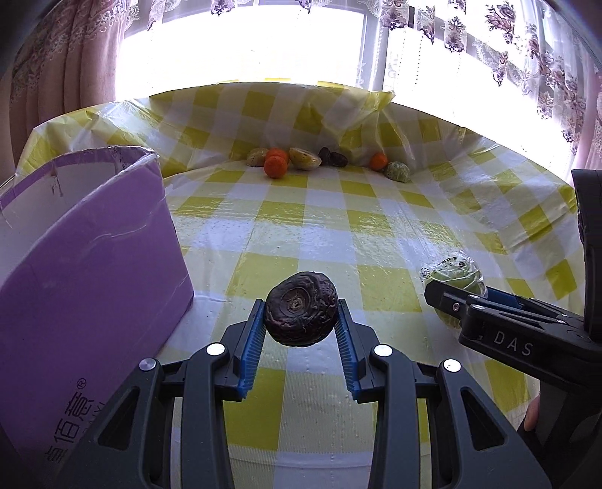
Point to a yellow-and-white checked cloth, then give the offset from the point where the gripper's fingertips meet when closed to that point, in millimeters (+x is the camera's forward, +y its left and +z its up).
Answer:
(376, 211), offset (193, -108, 91)

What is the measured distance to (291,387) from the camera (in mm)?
130

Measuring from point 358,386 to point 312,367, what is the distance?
87 mm

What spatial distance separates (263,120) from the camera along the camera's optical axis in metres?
0.417

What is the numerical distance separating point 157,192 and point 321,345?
14.6 centimetres

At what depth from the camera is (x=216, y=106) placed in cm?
39.2

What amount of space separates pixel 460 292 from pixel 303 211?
8.50 inches

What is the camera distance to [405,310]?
0.186 metres

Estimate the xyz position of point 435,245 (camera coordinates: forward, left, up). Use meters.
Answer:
(0.270, -0.175, 0.005)

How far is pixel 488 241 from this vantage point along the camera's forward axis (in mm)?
299

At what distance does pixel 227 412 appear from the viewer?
0.111 m

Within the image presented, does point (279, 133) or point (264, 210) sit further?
point (279, 133)

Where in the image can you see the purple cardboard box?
(87, 263)

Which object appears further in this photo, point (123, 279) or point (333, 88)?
point (333, 88)

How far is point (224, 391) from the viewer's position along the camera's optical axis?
0.063 meters

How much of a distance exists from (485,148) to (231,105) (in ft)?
1.933

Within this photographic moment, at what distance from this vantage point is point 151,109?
347mm

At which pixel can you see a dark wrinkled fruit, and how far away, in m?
(300, 309), 0.111 m

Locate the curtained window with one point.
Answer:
[245,49]

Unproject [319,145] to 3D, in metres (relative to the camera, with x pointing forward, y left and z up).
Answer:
(0.462, -0.037, 0.225)

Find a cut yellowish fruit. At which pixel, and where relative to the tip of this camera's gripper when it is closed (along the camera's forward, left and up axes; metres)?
[305, 159], offset (0.264, -0.005, 0.197)

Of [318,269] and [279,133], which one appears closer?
[318,269]
